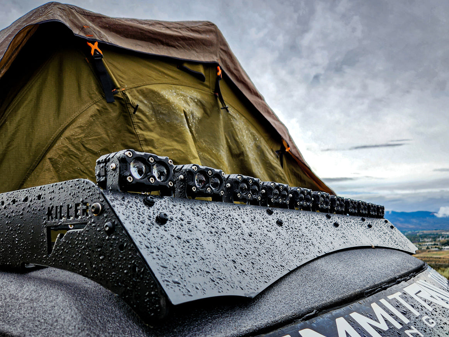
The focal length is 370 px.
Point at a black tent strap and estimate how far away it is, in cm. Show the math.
Position in the image: (102, 72)
Opposite edges: (92, 43), (112, 101)
Size in the image = sqrt((112 - 92)^2 + (101 - 43)^2) = 61 px
Actual size: about 18.1 cm
Depth = focal length * actual size / size in the image = 370 * 18.1 / 61 = 109.8 cm
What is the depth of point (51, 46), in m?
1.049
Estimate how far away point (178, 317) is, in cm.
34.6
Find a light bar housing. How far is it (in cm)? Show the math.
Position in the image: (135, 172)
Opposite edges: (95, 169), (172, 175)
Size in the image = sqrt((172 - 95)^2 + (175 - 169)^2) = 77 px
Actual size: about 8.5 cm
Depth = focal length * actual size / size in the image = 370 * 8.5 / 77 = 40.8 cm
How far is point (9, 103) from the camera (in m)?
1.051
